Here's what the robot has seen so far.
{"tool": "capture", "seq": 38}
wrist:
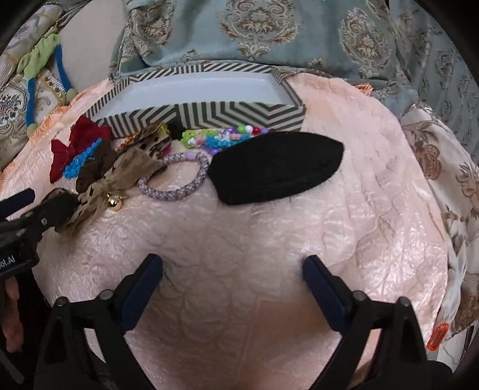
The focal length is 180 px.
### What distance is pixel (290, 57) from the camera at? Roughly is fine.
13 inches

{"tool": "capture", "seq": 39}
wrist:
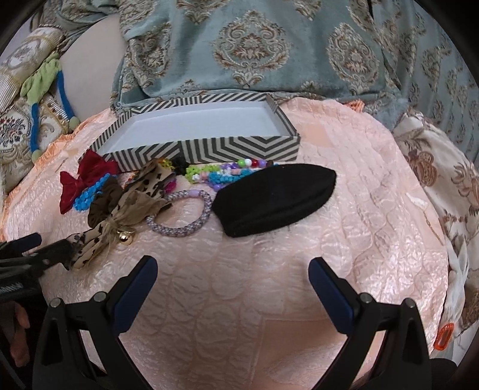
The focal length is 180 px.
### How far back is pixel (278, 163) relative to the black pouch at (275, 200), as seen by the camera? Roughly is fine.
3 inches

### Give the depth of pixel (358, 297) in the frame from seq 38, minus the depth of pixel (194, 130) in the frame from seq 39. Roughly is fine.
-10 inches

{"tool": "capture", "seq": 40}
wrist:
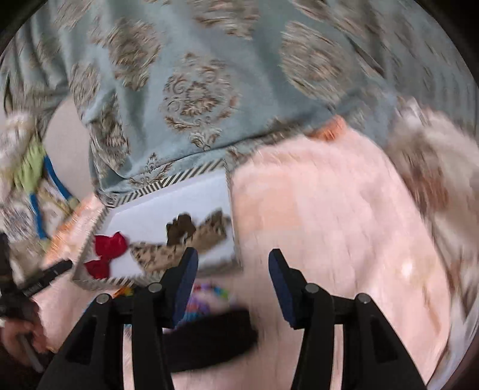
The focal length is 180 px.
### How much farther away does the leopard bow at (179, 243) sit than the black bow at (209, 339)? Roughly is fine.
5 inches

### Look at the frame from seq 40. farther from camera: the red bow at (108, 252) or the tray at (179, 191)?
The tray

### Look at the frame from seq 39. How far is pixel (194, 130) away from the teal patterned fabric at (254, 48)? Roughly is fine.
12 inches

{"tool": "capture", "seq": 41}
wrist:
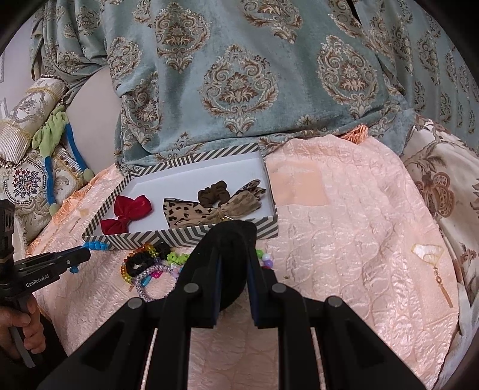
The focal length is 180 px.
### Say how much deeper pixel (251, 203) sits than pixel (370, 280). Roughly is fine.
5 inches

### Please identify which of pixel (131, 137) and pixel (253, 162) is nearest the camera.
Pixel (253, 162)

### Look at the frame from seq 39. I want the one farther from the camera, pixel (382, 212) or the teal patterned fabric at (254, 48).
The teal patterned fabric at (254, 48)

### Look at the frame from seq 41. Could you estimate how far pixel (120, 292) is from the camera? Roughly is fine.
7 inches

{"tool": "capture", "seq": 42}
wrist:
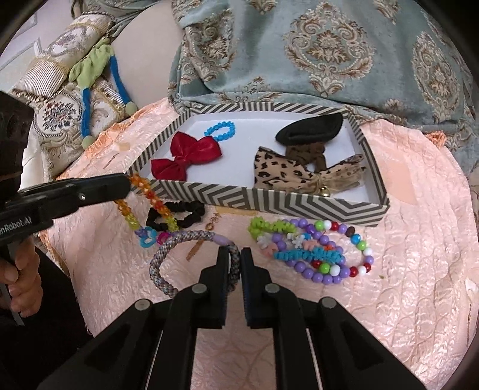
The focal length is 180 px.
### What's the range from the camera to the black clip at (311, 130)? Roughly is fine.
9 inches

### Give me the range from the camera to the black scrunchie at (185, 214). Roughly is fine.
8 inches

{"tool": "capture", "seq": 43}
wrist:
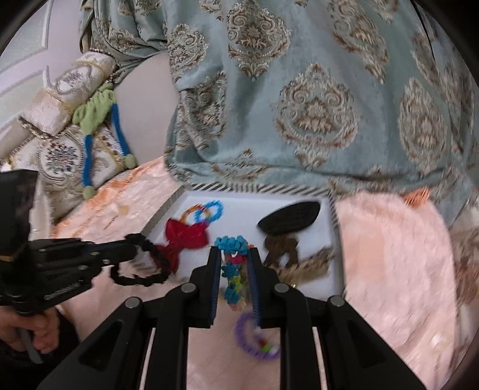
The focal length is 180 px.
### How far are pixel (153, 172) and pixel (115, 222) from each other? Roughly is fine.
10 inches

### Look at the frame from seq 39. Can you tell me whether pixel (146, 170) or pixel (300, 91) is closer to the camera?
Pixel (146, 170)

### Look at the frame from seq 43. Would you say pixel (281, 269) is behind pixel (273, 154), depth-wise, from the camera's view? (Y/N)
N

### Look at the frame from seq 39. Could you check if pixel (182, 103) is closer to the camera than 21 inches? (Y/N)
Y

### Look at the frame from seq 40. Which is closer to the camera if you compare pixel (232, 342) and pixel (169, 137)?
Pixel (232, 342)

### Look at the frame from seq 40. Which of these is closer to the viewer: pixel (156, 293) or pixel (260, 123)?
Pixel (156, 293)

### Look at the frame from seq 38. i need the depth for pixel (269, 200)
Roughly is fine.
5 inches

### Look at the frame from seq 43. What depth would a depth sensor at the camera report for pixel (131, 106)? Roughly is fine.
27 inches

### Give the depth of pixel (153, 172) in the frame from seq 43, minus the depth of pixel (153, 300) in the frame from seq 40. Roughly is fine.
21 inches

